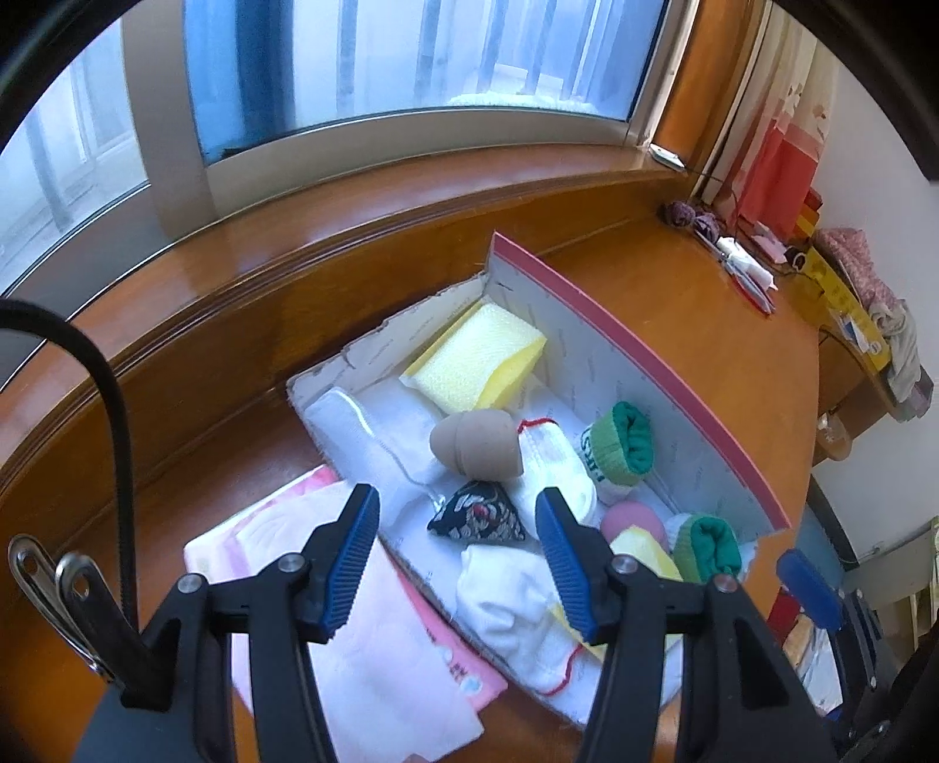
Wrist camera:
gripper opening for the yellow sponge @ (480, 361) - 7 cm
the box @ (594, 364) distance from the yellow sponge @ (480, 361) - 7 cm
